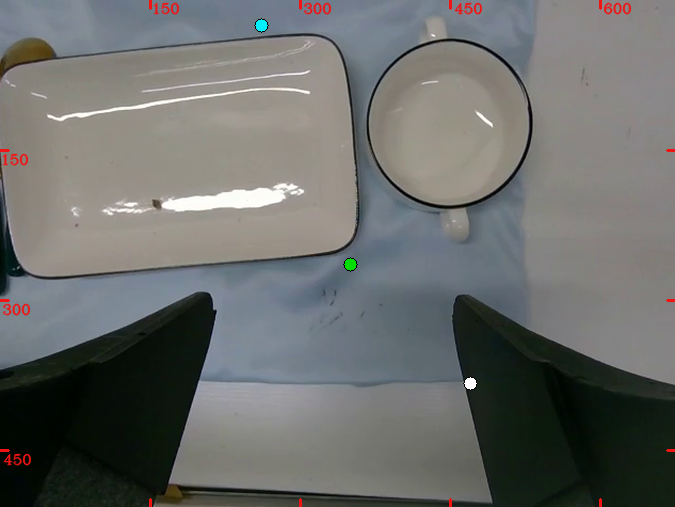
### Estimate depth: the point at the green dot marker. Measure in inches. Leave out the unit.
12.5

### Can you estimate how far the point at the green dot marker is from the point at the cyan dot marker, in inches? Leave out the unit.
7.5

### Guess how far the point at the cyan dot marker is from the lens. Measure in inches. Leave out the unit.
12.1

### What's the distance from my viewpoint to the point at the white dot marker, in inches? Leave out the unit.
5.0

